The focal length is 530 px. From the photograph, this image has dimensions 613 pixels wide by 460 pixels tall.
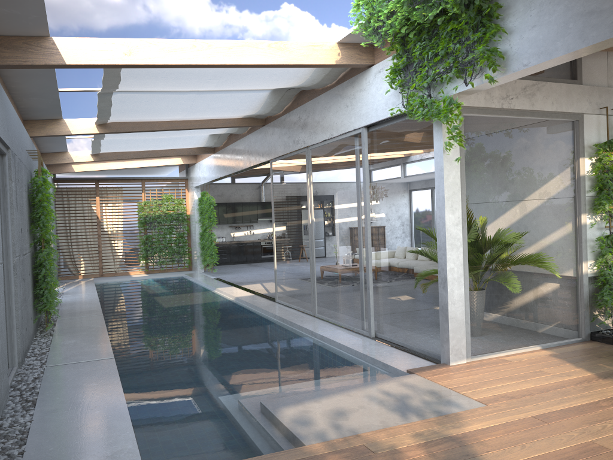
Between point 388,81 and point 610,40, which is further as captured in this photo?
point 388,81

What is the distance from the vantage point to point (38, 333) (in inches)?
313

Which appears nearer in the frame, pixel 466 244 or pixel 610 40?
pixel 610 40

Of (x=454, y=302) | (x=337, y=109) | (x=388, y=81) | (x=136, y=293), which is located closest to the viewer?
(x=454, y=302)

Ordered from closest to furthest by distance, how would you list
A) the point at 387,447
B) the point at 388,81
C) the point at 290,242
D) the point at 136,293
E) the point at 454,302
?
the point at 387,447 → the point at 454,302 → the point at 388,81 → the point at 290,242 → the point at 136,293

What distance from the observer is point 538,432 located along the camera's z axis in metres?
3.71

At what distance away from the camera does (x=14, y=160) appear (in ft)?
20.7

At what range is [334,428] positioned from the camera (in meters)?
3.92

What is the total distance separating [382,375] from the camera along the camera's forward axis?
18.0 ft

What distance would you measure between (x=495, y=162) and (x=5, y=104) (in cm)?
531

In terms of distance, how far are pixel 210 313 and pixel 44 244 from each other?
9.91 ft

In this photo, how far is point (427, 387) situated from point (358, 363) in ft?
4.13

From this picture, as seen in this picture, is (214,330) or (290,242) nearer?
(214,330)

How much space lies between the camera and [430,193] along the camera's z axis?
5.76 m

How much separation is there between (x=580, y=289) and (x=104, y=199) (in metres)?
14.4

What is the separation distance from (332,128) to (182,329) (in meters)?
3.82

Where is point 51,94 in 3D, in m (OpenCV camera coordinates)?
(-3.52, -1.87, 7.34)

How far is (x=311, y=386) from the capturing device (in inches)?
205

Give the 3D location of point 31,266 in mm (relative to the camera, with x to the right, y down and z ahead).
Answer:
(-4029, 530, 7775)

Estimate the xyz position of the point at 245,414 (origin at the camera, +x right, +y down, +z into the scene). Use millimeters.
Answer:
(-516, 1567, 4504)

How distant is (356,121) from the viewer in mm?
6981

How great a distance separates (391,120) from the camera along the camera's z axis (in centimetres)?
637

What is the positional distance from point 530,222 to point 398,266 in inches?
61.1
